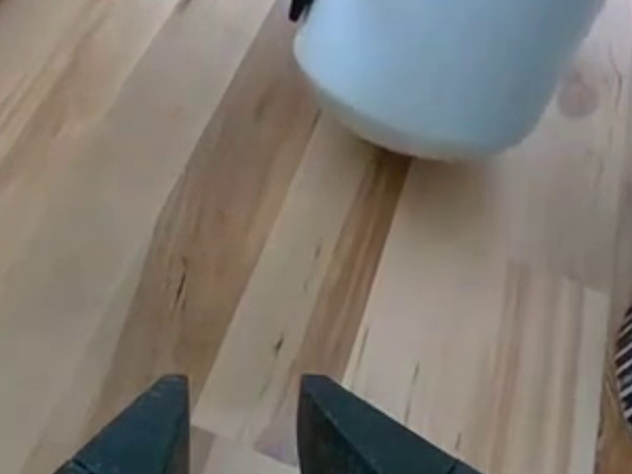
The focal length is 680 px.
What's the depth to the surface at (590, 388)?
Around 264 mm
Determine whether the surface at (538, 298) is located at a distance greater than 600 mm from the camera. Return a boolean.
False
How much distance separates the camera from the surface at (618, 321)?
Around 284 mm
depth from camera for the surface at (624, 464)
Around 249 mm
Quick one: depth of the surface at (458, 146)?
Around 265 mm
